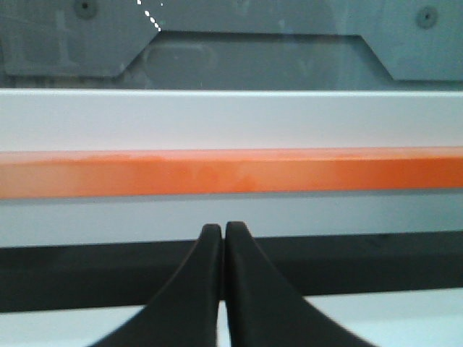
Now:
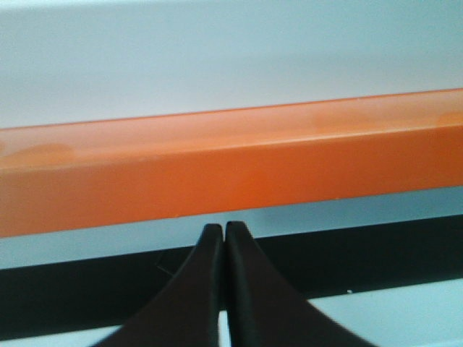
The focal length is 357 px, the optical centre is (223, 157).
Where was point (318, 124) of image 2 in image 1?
[285, 154]
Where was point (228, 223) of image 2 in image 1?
on the gripper
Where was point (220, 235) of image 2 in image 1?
on the gripper
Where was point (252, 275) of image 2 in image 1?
on the gripper
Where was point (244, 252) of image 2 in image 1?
on the gripper
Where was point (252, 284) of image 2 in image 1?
on the gripper
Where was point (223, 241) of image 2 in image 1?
on the gripper
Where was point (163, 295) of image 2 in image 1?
on the gripper
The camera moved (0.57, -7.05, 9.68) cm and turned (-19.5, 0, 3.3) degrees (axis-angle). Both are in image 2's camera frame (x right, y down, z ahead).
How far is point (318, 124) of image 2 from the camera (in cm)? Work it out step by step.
Match in image 1: (285, 154)
Lens distortion: small
Corrected for the turn = (285, 154) rotated by (19.5, 0, -3.3) degrees = (285, 23)
Shift in y = 23 − 124 = -101 px
Pixels from centre = 23 − 157 = -134 px
Depth = (focal length × move down − pixels from centre × move ahead) / shift = (357 × (-7.05) − (-134) × 9.68) / (-101) = (-2516.85 − (-1297.12)) / (-101) = -1219.73 / (-101) = 12.1 cm
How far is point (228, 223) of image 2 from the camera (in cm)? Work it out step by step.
Match in image 1: it moves with the camera, so can't triangulate
Depth ≈ 11.5 cm
